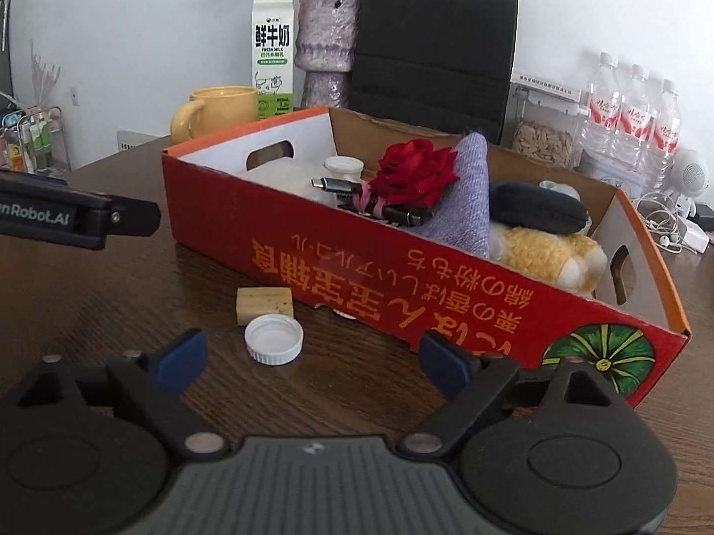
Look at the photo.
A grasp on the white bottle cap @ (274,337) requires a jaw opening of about 0.030 meters.
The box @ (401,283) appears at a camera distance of 0.169 meters.
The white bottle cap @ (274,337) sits 0.187 meters from the camera.
